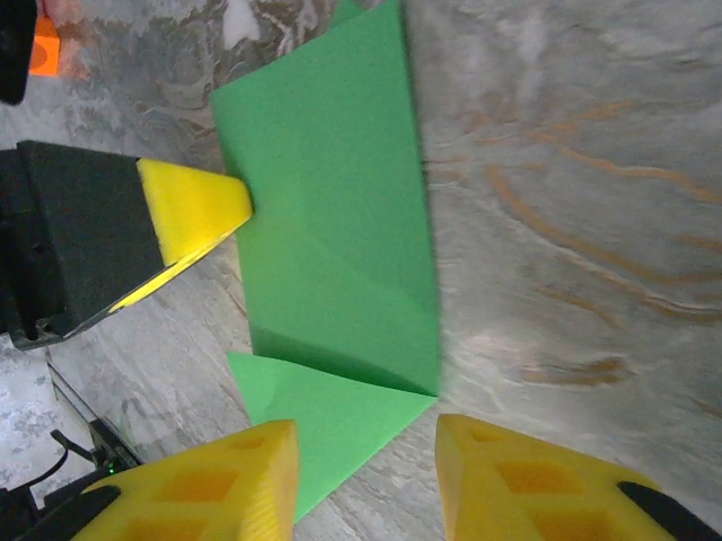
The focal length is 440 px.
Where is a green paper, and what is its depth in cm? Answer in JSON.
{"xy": [317, 129], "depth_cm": 13.4}
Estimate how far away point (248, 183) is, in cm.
16.6
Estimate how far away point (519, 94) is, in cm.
9.2
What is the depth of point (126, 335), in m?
0.32
